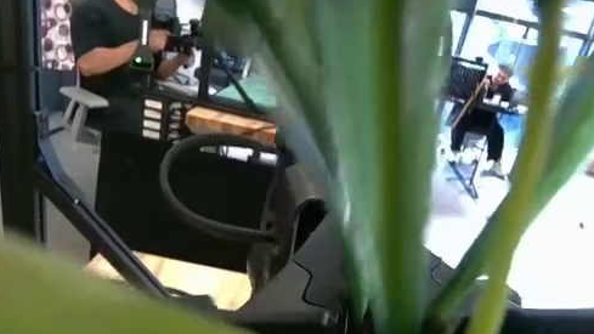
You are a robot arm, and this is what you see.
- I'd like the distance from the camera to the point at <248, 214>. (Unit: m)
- Approximately 1.54 m
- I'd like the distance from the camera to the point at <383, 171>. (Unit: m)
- Approximately 0.06 m
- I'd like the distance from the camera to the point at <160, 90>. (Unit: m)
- Approximately 1.62 m
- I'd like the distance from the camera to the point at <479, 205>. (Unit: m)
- Approximately 3.23 m
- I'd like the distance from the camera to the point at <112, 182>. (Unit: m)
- Approximately 1.65 m
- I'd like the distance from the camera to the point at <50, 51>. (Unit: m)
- Approximately 3.11 m
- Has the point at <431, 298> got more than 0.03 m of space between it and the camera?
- Yes
